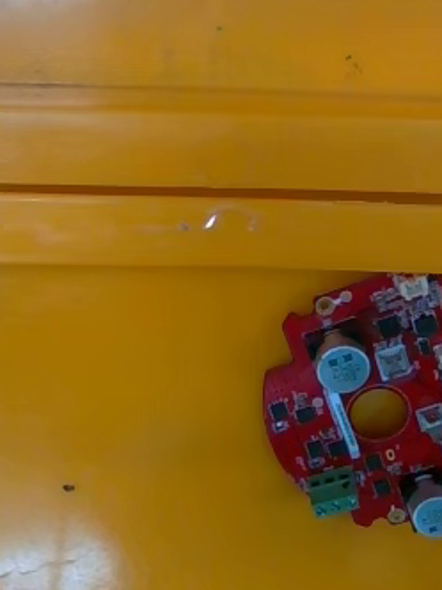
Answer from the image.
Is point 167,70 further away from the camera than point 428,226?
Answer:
Yes.
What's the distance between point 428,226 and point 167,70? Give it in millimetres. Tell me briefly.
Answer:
Between point 428,226 and point 167,70, the distance is 89 mm.
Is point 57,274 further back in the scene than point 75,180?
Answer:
Yes.
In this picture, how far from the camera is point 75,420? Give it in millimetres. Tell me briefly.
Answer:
The camera sees point 75,420 at a depth of 226 mm.
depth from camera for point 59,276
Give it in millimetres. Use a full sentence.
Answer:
Seen from the camera, point 59,276 lies at a depth of 213 mm.
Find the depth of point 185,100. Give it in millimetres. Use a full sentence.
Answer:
From the look of it, point 185,100 is 203 mm from the camera.
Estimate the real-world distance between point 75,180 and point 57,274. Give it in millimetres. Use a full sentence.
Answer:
The real-world distance between point 75,180 and point 57,274 is approximately 71 mm.
